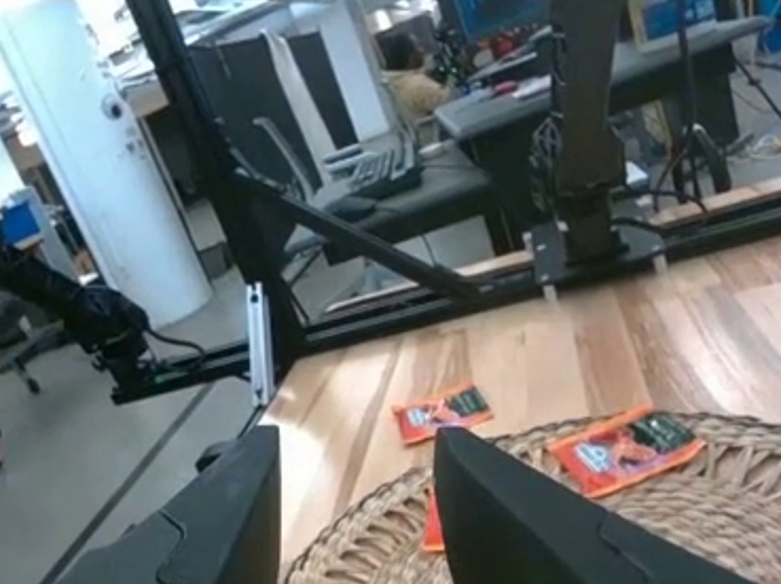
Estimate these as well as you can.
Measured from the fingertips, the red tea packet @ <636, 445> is 38.3 cm away.
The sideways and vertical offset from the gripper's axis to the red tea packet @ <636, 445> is 20.3 cm right and 16.1 cm down.
